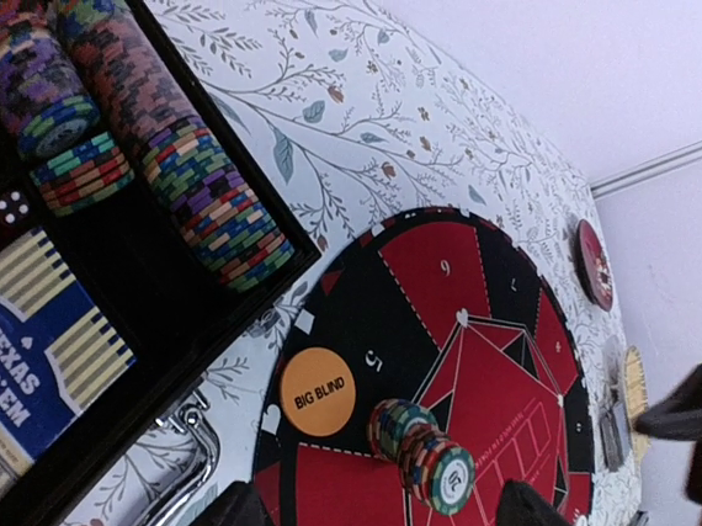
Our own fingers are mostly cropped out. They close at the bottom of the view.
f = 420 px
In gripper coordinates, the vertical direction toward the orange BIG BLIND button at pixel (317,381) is down.
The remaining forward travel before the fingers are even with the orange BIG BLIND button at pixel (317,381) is 12 cm.
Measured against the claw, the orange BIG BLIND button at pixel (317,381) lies left.
